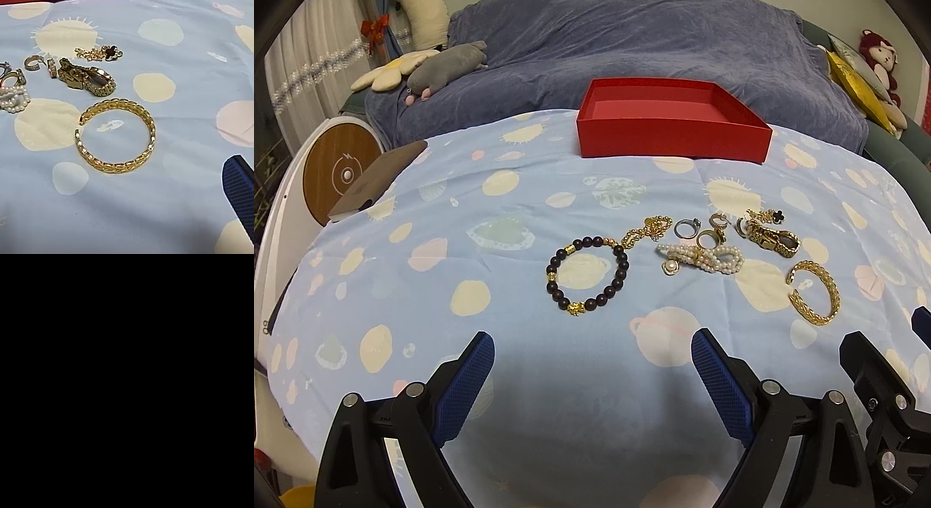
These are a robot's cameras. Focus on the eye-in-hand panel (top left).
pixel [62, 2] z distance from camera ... 311 mm
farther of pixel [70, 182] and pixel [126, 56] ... pixel [126, 56]
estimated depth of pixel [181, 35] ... 278 mm
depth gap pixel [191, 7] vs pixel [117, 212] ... 135 mm
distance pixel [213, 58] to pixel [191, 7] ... 88 mm
